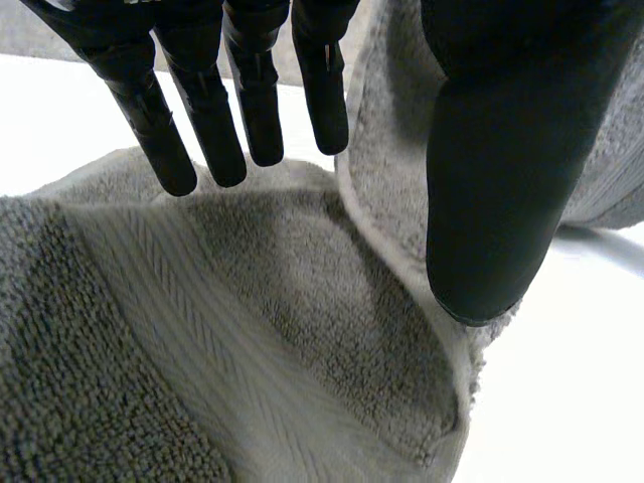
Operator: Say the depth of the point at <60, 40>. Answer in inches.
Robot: Roughly 23.1 inches
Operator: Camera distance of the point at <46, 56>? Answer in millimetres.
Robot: Roughly 590 millimetres
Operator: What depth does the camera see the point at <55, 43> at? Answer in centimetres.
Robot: Roughly 58.6 centimetres
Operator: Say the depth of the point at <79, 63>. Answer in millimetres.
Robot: Roughly 589 millimetres
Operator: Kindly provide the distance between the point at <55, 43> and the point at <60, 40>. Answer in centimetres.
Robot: Roughly 0.9 centimetres
